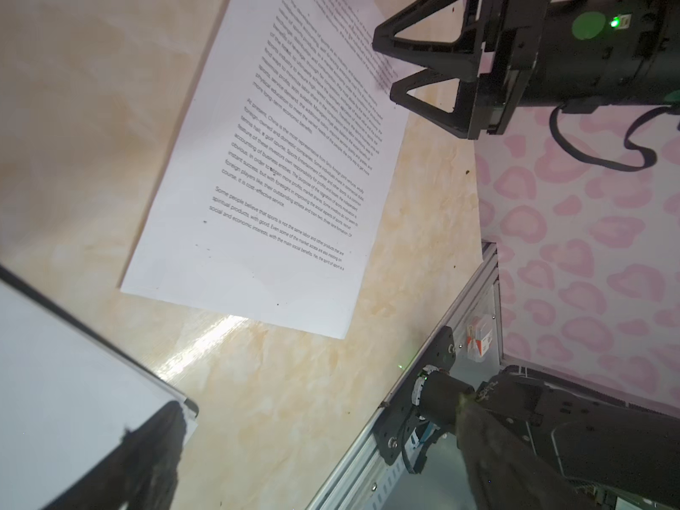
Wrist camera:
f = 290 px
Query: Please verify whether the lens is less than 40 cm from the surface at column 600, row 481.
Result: Yes
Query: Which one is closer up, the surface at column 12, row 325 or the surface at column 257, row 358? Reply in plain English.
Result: The surface at column 12, row 325 is closer.
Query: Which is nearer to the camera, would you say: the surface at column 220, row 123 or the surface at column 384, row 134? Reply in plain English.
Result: The surface at column 220, row 123 is nearer.
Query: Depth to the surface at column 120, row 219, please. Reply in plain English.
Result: Depth: 15.2 cm.
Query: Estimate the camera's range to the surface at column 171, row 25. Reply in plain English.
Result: Estimated at 15.9 cm.
